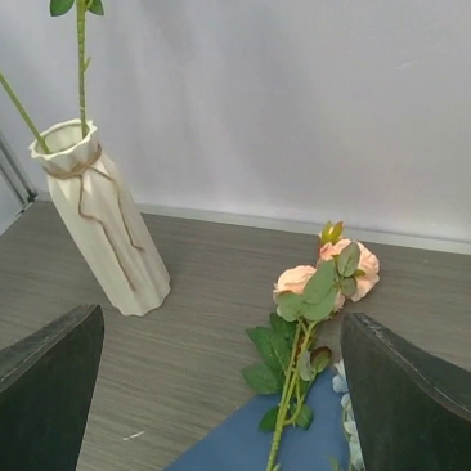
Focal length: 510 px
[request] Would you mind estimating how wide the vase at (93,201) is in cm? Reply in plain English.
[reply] Edge to edge, the vase at (93,201) spans 7.4 cm.
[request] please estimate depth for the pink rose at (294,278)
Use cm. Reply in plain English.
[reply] Looking through the camera, the pink rose at (294,278) is about 55.2 cm away.
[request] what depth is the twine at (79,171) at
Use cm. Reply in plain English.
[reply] The twine at (79,171) is at a depth of 49.5 cm.
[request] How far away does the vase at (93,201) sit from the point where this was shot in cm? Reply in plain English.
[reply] From where the picture was taken, the vase at (93,201) is about 51.3 cm away.
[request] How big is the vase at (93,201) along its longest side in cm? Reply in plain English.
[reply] Taking its longest dimension, the vase at (93,201) measures about 24.3 cm.
